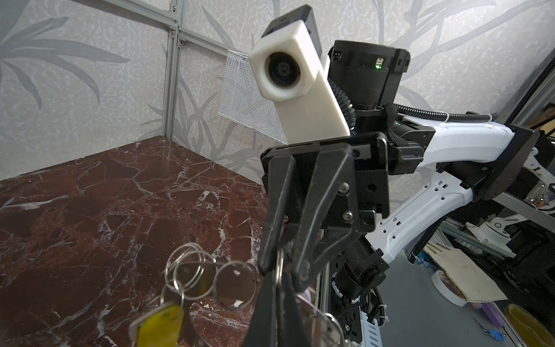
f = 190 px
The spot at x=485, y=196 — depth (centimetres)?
Approximately 33 centimetres.
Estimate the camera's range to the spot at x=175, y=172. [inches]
I'd say 25 inches.
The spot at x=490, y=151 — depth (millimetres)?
About 296 millimetres from the camera.
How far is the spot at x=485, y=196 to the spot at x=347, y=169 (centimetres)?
Somewhere around 37 centimetres.
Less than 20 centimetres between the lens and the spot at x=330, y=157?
yes
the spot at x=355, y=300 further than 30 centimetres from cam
yes
